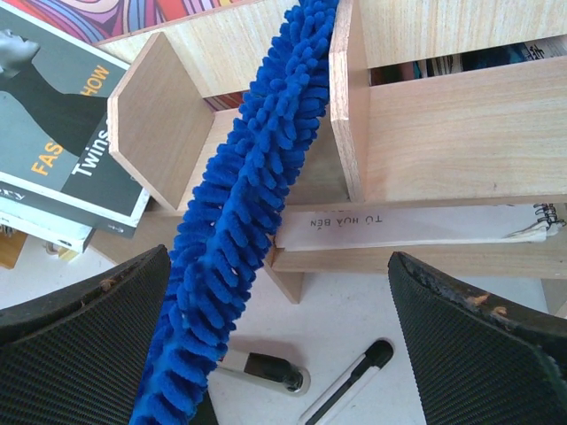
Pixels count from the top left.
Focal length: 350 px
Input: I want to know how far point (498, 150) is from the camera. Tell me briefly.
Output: The estimated depth of point (498, 150) from the camera is 0.27 m.
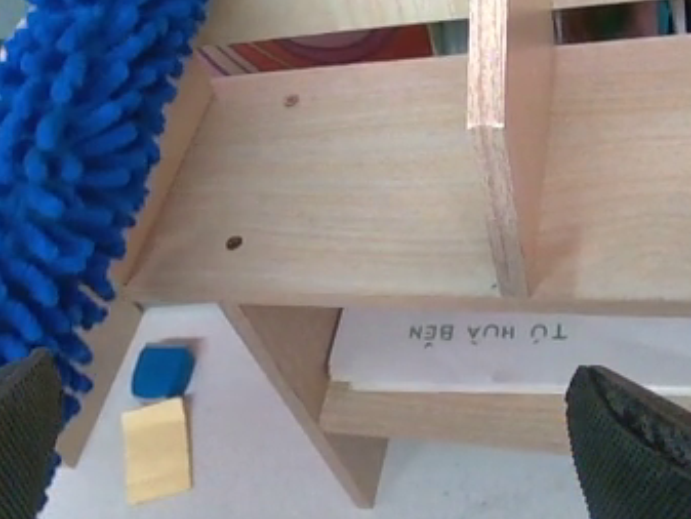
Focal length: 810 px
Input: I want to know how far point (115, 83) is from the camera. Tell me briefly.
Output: The estimated depth of point (115, 83) from the camera is 0.28 m.
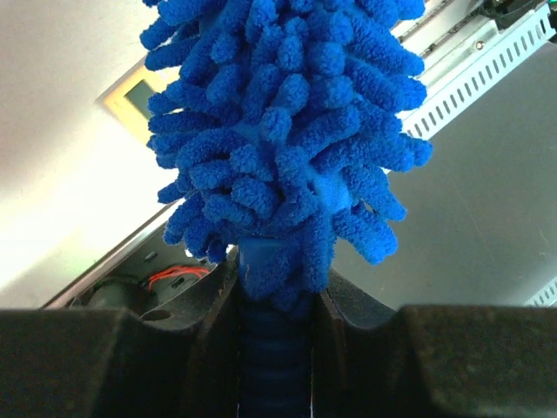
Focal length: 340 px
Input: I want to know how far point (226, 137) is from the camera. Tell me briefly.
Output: The estimated depth of point (226, 137) from the camera is 0.10 m.
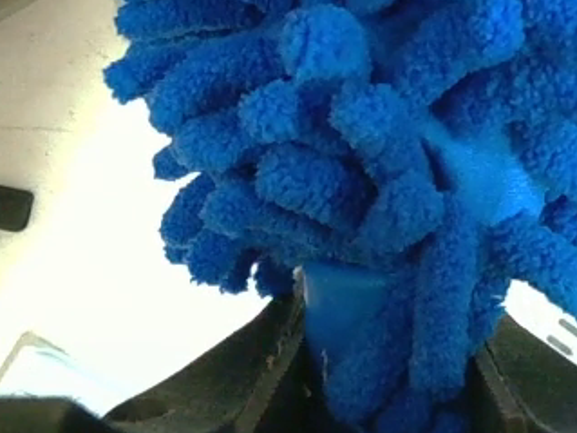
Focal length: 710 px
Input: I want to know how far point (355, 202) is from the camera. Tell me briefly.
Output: The estimated depth of point (355, 202) from the camera is 0.09 m.
